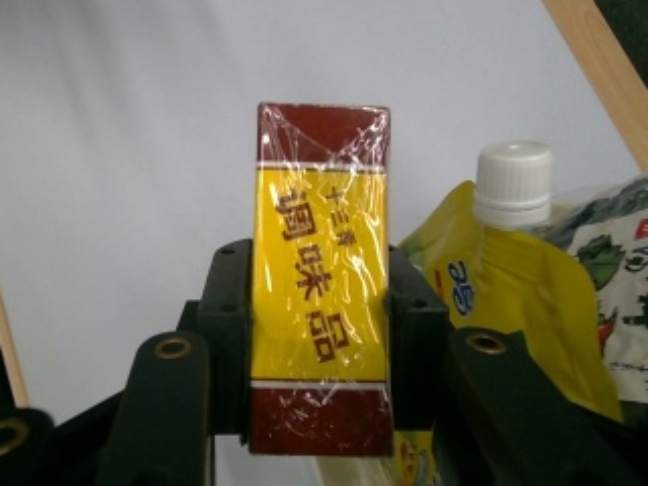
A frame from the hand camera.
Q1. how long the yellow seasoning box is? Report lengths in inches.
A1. 2.5 inches

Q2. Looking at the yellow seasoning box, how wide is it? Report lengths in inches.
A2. 1.0 inches

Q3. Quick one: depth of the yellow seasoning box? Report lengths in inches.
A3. 3.1 inches

